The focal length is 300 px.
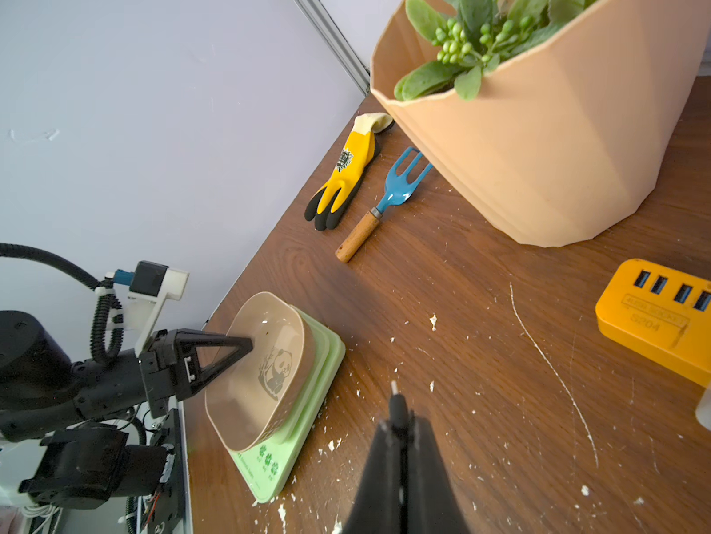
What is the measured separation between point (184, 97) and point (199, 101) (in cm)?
2.3

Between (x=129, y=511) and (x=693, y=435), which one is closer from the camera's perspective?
(x=693, y=435)

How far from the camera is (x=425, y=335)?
304 millimetres

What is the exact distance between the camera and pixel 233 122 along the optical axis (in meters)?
0.647

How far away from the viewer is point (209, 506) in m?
0.422

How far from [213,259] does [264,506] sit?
0.492m

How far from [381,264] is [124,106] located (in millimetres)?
520

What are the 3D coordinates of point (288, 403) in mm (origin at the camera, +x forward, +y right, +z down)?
(336, -70, 138)

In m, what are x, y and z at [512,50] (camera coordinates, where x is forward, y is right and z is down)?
(0.143, 0.080, -0.103)

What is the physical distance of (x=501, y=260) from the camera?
282 millimetres

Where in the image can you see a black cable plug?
(398, 405)

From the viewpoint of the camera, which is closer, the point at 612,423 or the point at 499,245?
the point at 612,423

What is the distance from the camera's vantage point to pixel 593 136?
0.481 ft

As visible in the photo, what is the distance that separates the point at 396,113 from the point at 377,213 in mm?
247

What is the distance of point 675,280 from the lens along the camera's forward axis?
0.162 meters

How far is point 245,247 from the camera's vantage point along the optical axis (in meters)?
0.735

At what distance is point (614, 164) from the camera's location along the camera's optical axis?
6.53 inches

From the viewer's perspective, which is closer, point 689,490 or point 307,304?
point 689,490
